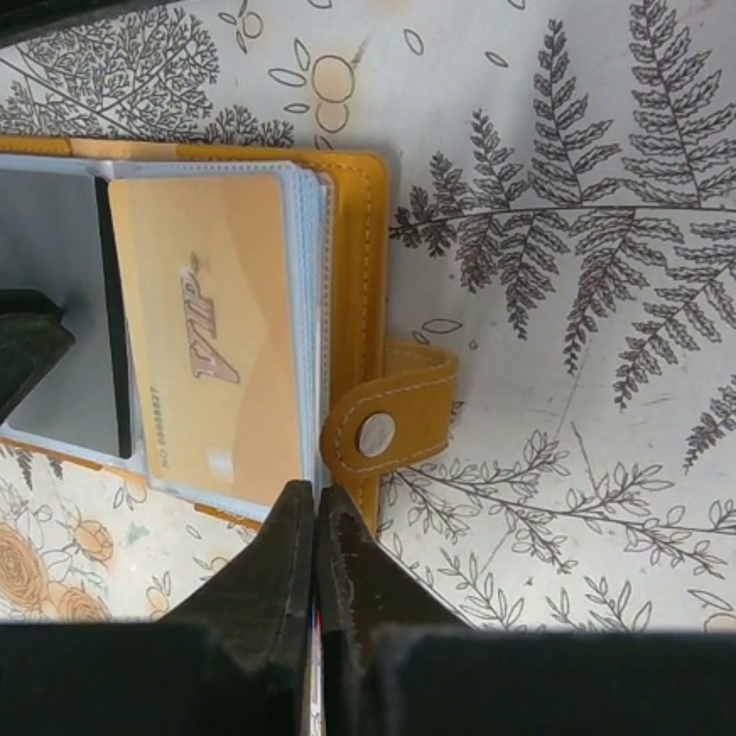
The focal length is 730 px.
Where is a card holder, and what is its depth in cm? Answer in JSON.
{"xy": [372, 453], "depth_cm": 15.6}
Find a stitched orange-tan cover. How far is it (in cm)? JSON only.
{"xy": [353, 169], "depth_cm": 16.0}
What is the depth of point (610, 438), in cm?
15.8
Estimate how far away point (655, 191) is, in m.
0.138
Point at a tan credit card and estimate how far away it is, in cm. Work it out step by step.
Pixel: (198, 225)
Edge pixels: (193, 177), (227, 494)
Size in the image = sqrt((227 - 193)^2 + (494 - 177)^2) = 319 px
Real size: about 8.4 cm
Distance = focal length * real size / size in the image = 730 * 8.4 / 319 = 19.2 cm
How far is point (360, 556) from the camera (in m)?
0.100
